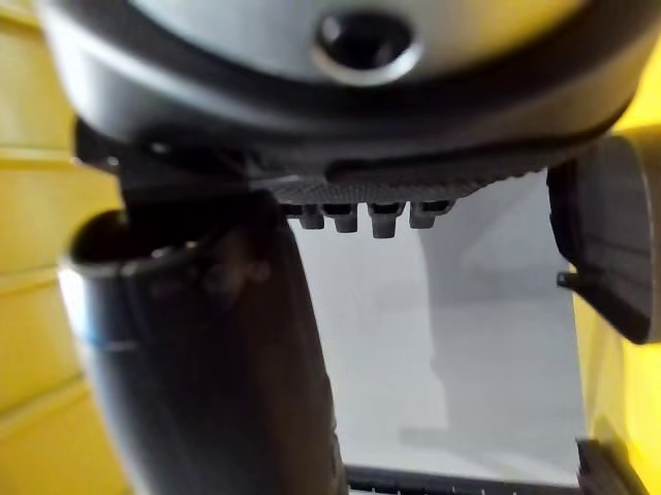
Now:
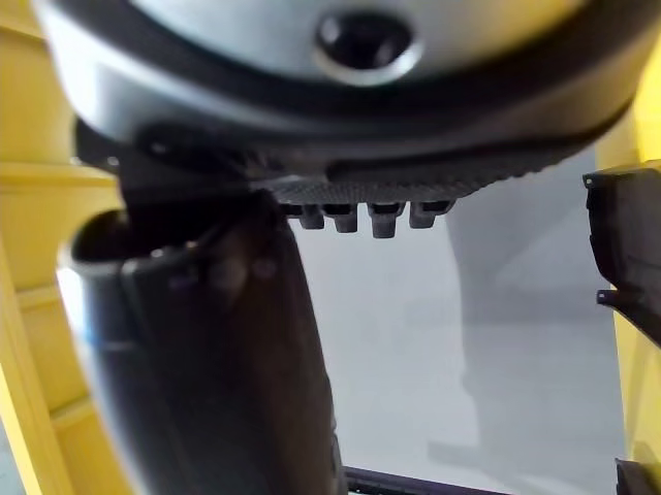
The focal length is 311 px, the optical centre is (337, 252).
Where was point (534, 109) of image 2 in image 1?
on the gripper
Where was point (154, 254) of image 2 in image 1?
on the gripper
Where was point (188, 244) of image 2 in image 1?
on the gripper
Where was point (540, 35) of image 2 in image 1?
on the gripper
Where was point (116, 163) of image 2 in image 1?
on the gripper
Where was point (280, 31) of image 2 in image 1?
moved
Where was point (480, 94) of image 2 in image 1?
on the gripper
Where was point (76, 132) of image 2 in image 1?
on the gripper
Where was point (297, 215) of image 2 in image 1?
on the gripper
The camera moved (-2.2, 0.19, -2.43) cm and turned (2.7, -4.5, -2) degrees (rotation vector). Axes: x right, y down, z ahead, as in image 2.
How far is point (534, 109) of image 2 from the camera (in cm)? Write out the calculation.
In image 1: it moves with the camera, so can't triangulate
Depth: about 5.2 cm
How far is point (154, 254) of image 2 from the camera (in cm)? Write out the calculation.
In image 1: it moves with the camera, so can't triangulate
Depth: about 5.2 cm
